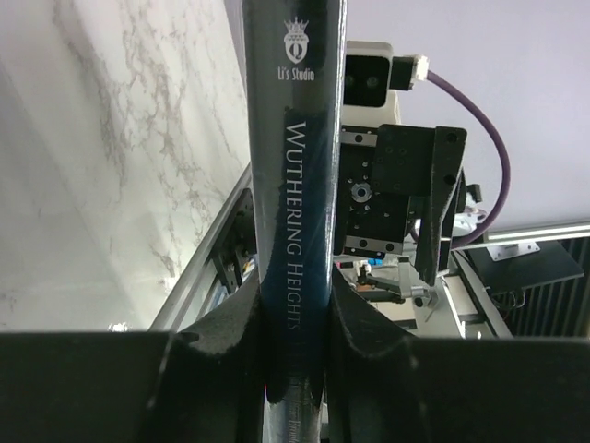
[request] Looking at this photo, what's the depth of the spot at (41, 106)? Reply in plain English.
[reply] Looks like 0.210 m.
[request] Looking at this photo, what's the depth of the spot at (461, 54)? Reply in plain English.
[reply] Looks like 0.667 m.
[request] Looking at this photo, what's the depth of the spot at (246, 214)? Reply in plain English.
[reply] Looks like 0.518 m.
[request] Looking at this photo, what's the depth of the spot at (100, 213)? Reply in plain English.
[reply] Looks like 0.249 m.
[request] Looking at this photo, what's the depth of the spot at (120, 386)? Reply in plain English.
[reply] Looks like 0.034 m.
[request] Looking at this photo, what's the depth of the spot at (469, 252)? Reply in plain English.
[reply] Looks like 1.001 m.
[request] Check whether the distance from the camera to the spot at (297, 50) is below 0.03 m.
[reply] No.
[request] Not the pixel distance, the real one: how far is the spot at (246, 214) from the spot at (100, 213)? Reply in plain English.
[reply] I get 0.276 m.
